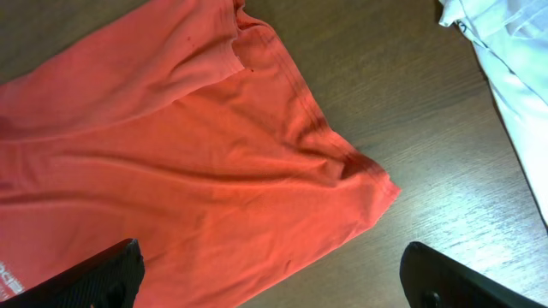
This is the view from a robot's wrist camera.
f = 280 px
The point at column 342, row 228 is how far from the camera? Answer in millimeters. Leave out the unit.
341
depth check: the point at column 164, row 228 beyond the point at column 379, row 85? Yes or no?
Yes
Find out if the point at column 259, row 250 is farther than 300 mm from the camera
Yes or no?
Yes
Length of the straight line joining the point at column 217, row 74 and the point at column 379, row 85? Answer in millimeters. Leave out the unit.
188
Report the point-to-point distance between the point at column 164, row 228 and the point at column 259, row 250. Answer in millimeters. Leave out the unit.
127
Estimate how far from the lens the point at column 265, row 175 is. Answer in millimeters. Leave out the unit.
341
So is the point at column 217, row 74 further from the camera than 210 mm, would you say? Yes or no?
Yes
